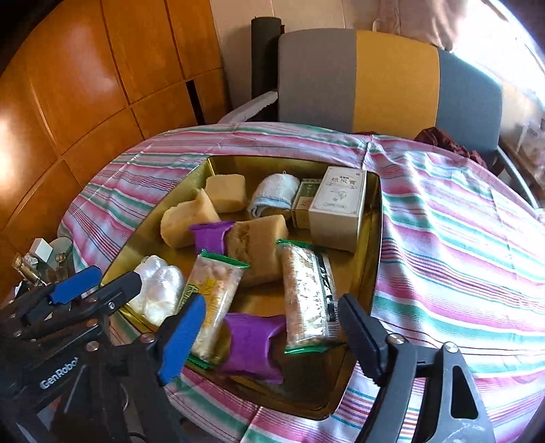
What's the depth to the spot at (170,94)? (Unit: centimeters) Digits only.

80.4

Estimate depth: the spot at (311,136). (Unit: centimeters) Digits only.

42.9

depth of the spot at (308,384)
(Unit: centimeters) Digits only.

15.1

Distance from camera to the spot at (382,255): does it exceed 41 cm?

Nope

